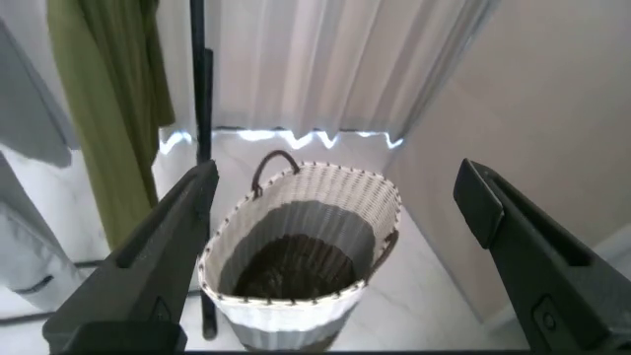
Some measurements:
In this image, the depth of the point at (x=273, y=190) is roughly eighty centimetres.
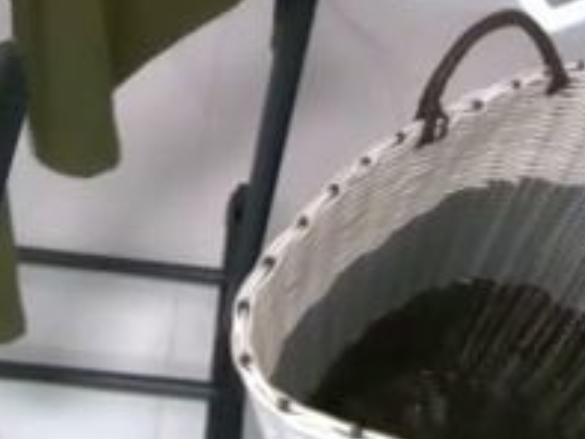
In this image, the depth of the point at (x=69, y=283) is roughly one hundred eleven centimetres.
